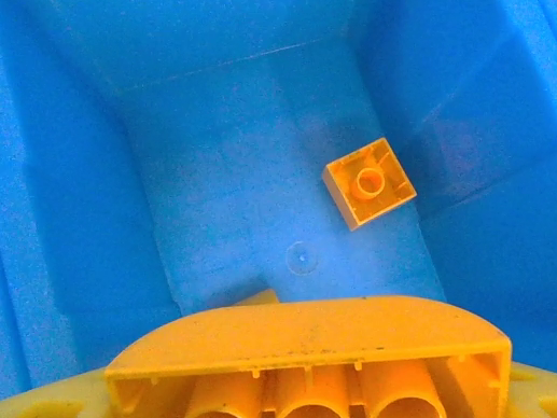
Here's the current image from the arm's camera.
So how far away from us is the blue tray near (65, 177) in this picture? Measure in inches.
4.8 inches

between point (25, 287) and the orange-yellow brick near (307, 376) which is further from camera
point (25, 287)

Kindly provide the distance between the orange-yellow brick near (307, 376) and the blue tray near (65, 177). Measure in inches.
3.5 inches

